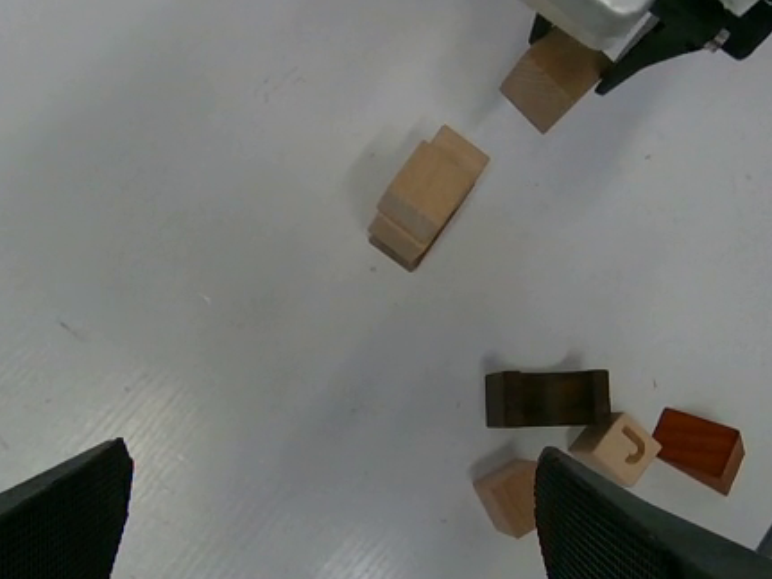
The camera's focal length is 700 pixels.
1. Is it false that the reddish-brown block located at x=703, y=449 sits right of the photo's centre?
no
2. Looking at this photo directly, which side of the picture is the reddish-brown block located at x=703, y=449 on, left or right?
right
